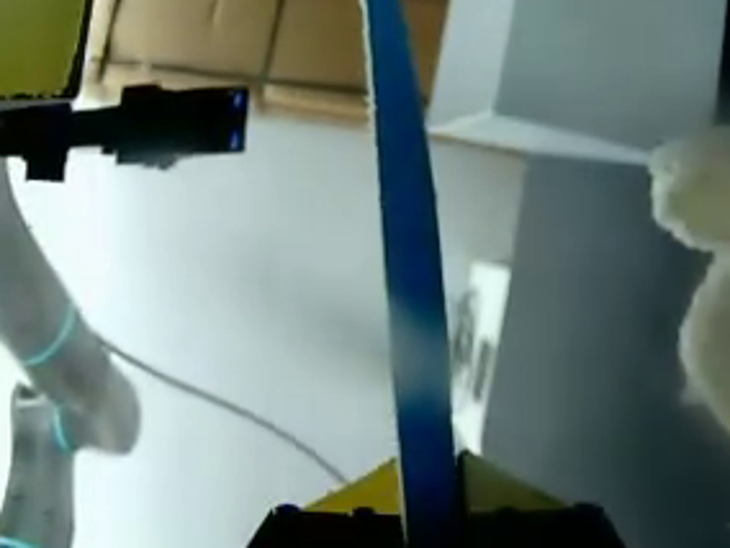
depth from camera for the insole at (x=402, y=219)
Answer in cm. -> 9cm
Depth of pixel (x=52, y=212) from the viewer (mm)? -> 1550mm
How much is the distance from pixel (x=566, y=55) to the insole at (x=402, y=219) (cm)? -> 24cm
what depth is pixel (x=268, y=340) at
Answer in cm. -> 157cm
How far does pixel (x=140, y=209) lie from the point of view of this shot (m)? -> 1.54m
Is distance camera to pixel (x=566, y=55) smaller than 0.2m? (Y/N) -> N
